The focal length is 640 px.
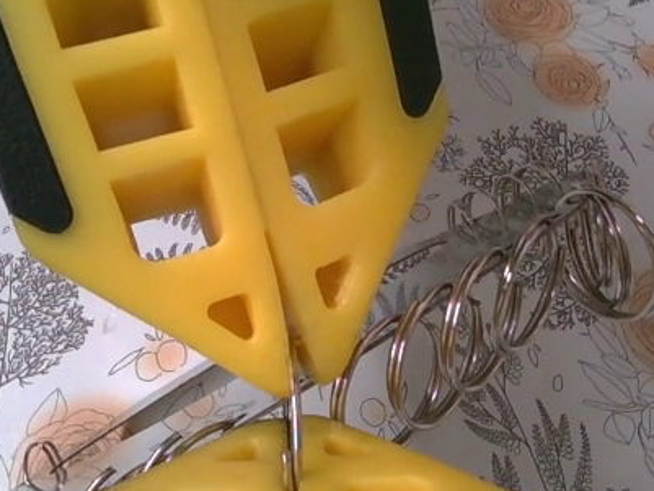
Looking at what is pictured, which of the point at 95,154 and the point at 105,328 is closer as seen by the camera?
the point at 95,154

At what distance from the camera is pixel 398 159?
0.251ft

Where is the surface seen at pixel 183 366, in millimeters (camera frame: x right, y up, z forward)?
(-46, -39, 206)

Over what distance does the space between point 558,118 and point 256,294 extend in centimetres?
21.3

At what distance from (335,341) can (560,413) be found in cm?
14.6

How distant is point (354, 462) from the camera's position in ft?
0.26

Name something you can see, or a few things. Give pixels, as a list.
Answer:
- chain (539,283)

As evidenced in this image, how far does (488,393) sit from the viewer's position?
0.20 metres

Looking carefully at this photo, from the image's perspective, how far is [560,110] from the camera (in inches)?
10.06

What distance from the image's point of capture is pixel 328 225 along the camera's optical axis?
0.08 meters

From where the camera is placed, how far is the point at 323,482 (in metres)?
0.07

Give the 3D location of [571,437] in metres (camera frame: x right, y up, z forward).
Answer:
(0.073, -0.057, 0.198)

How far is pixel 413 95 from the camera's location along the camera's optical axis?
76 millimetres

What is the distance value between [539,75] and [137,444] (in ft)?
0.68

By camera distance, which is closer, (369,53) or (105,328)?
(369,53)

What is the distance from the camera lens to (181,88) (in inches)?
2.61

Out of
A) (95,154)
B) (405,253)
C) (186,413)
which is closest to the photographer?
(95,154)

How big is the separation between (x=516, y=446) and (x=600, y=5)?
19.7 centimetres
